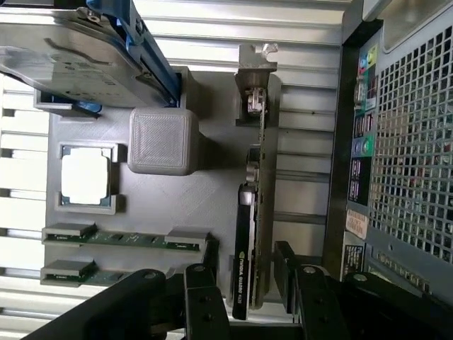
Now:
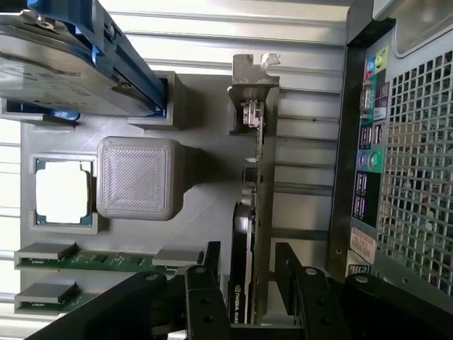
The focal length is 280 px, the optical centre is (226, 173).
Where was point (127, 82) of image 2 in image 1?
[149, 72]
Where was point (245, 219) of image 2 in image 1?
[249, 193]
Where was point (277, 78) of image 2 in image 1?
[275, 63]
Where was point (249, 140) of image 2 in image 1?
[253, 130]
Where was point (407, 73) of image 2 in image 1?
[392, 65]
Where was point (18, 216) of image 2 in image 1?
[44, 199]
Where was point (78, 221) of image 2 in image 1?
[98, 202]
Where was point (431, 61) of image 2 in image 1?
[410, 54]
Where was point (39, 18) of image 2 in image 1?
[90, 13]
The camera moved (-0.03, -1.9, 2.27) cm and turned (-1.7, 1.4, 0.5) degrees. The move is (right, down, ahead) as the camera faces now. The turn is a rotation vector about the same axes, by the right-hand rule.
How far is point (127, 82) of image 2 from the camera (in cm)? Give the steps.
Same point in image 1: (149, 72)
Lens distortion: small
Without the rotation = (149, 72) rotated by (1.7, -1.4, -0.5) degrees = (140, 62)
Disparity in y = 62 - 82 = -20 px
Pixels from centre = 62 - 173 = -111 px
Depth = (focal length * move down - pixels from centre * move ahead) / disparity = (280 * (-1.9) - (-111) * 2.27) / (-20) = (-532 - (-251.97)) / (-20) = -280.03 / (-20) = 14.0 cm
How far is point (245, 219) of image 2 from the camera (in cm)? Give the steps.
Same point in image 1: (249, 193)
Lens distortion: small
Without the rotation = (249, 193) rotated by (1.7, -1.4, -0.5) degrees = (242, 184)
Disparity in y = 184 - 219 = -35 px
Pixels from centre = 184 - 173 = 11 px
Depth = (focal length * move down - pixels from centre * move ahead) / disparity = (280 * (-1.9) - 11 * 2.27) / (-35) = (-532 - 24.97) / (-35) = -556.97 / (-35) = 15.9 cm
